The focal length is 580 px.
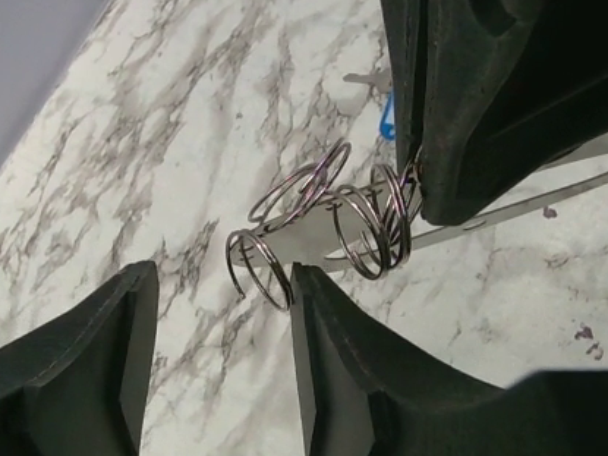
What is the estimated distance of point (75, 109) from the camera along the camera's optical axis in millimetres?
636

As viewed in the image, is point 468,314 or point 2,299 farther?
point 2,299

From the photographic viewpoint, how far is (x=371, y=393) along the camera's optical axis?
0.230ft

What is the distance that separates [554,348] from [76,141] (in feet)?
1.655

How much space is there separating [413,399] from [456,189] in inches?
2.68

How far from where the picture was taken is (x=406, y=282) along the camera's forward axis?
409 mm

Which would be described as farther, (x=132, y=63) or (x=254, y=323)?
(x=132, y=63)

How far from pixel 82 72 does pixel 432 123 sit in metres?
0.641

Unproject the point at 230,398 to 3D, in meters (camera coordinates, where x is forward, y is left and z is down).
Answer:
(0.429, 0.055, 0.126)

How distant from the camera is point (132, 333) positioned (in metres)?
0.118

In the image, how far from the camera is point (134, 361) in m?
0.121

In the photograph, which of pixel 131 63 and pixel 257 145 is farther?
pixel 131 63

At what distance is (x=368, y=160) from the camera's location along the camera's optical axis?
1.493 ft

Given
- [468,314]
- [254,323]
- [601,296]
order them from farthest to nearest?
[254,323] → [468,314] → [601,296]

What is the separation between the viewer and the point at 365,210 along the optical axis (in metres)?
0.131

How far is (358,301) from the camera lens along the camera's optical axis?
0.418m

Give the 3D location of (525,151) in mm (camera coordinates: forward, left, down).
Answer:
(120, -44, -16)

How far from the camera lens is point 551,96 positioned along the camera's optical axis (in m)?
0.101

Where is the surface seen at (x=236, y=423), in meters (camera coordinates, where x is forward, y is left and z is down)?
(0.420, 0.050, 0.142)

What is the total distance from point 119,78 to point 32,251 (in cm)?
21.2

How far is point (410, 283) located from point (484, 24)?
0.344m

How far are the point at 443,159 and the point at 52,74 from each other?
677 millimetres

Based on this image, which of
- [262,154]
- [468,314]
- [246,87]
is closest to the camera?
[468,314]
